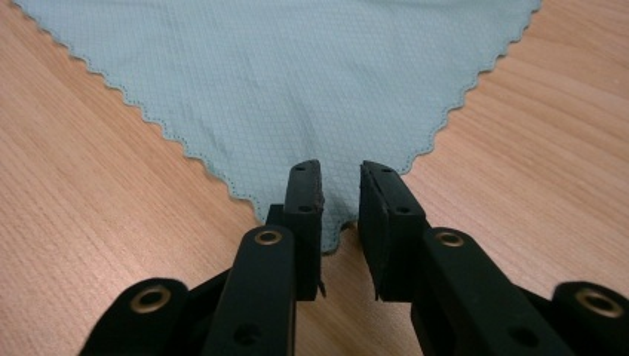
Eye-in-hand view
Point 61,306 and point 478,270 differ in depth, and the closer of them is point 478,270.
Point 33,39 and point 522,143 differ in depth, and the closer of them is point 522,143.
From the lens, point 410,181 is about 0.122 m away.
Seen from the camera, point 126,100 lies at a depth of 0.138 m.
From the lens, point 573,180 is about 0.123 m away.
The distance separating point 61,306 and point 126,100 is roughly 0.083 m.
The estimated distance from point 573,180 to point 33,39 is 0.245 m.
